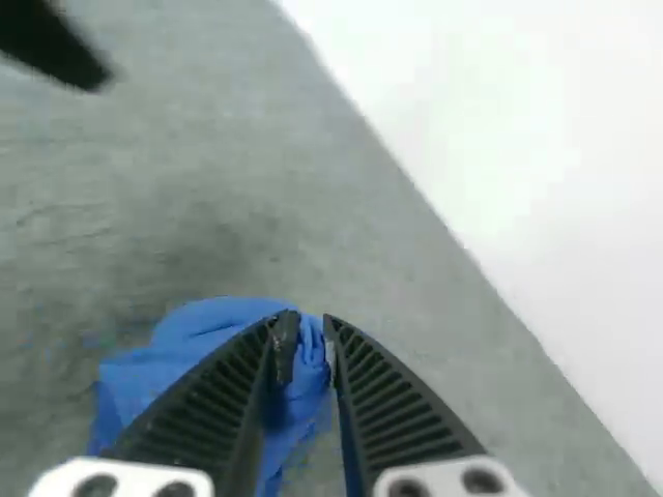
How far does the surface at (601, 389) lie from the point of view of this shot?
20 inches
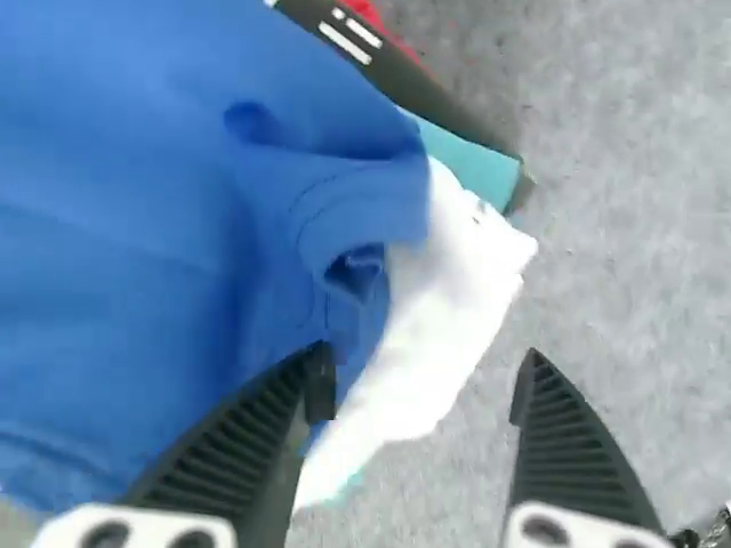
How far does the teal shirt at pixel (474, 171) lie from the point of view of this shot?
6 inches
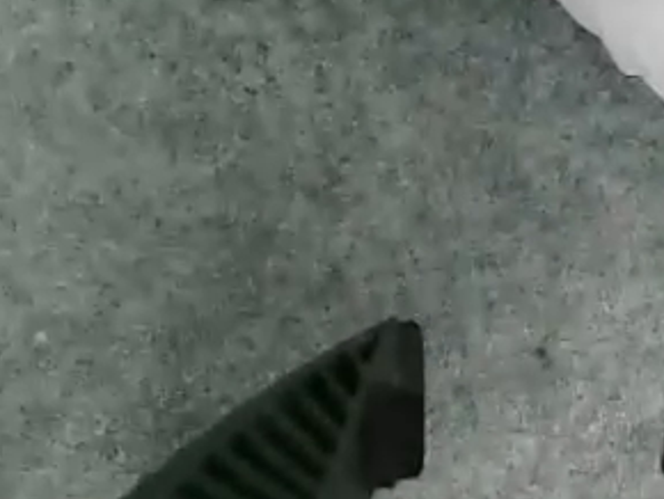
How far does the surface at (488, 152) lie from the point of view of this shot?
9 inches
